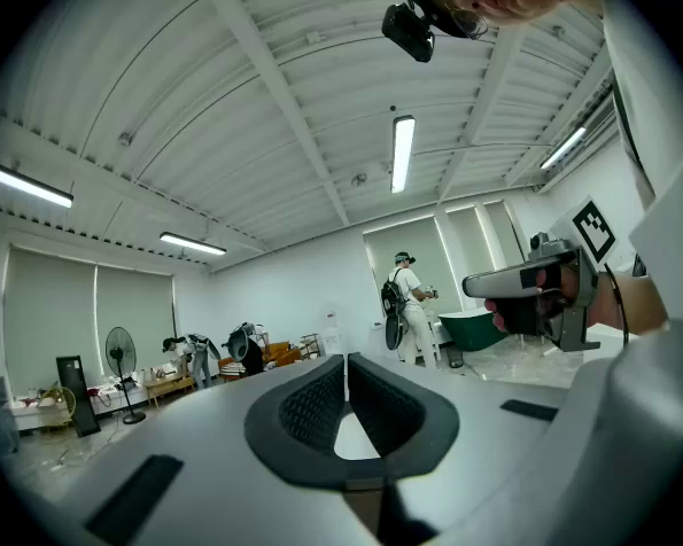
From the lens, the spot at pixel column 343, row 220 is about 309.2 cm away.
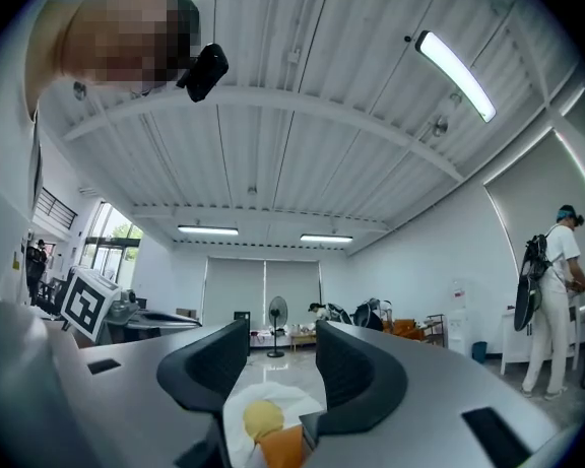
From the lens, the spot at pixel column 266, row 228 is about 344.4 cm away.
